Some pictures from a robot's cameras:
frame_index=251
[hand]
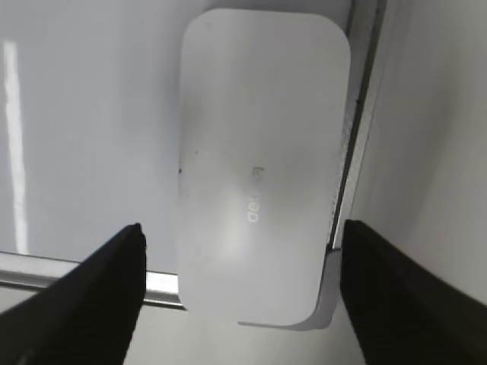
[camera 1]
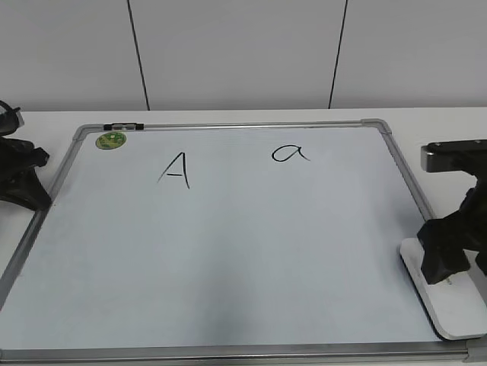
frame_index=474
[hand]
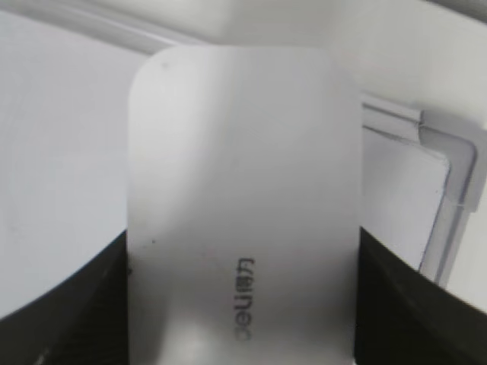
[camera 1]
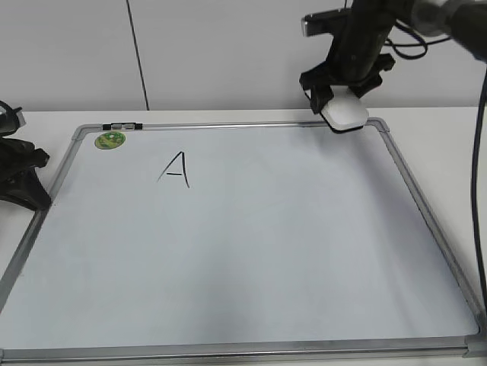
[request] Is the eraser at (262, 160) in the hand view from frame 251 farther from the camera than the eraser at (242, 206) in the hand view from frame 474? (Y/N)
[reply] Y
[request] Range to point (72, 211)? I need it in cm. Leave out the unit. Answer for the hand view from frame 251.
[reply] 19.8
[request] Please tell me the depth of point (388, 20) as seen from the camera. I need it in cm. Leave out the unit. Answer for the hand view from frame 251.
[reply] 16.7
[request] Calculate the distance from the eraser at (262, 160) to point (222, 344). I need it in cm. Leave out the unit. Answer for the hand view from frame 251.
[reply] 13.0
